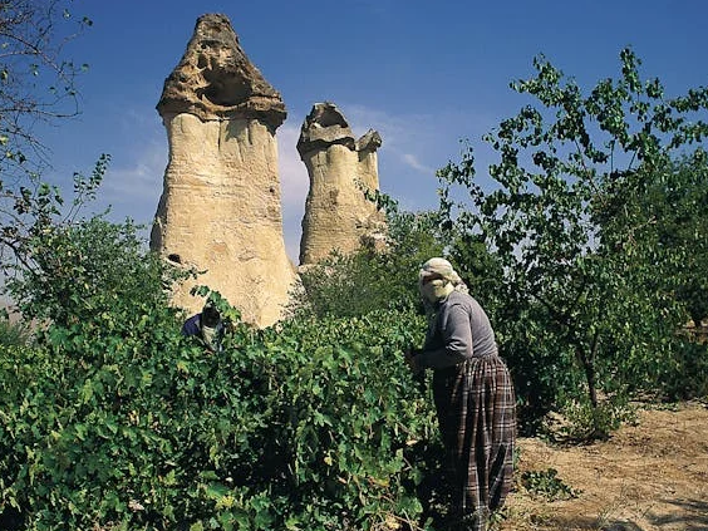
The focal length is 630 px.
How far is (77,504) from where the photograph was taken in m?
2.86

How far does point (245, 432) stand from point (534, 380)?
15.7 ft

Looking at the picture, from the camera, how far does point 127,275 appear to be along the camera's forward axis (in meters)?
14.1

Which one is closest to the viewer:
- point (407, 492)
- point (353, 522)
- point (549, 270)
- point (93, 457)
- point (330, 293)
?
point (93, 457)

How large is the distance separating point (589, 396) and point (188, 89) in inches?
733

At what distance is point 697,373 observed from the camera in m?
8.57

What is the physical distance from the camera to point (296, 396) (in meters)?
3.18

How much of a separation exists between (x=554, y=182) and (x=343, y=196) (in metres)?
22.1

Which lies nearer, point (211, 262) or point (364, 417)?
point (364, 417)

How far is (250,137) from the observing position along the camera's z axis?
23034 mm

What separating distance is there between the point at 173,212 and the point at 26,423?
62.2 ft

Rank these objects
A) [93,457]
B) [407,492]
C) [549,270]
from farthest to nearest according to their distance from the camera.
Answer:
[549,270], [407,492], [93,457]

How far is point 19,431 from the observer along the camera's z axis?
2953 mm

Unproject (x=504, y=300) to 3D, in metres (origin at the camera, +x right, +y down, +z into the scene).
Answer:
(1.67, 0.39, 7.12)

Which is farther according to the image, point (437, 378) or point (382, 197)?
point (382, 197)

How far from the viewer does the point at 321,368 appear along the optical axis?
331 cm

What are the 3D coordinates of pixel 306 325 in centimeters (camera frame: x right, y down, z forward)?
(-61, 77, 807)

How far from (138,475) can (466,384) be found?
2134 millimetres

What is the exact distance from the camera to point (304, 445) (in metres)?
3.15

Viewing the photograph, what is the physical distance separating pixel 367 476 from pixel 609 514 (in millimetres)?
2281

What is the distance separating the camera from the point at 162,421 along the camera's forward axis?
3.24 m

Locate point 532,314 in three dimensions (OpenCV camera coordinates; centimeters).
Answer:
(198, 54, 705)

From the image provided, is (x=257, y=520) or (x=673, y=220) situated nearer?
(x=257, y=520)
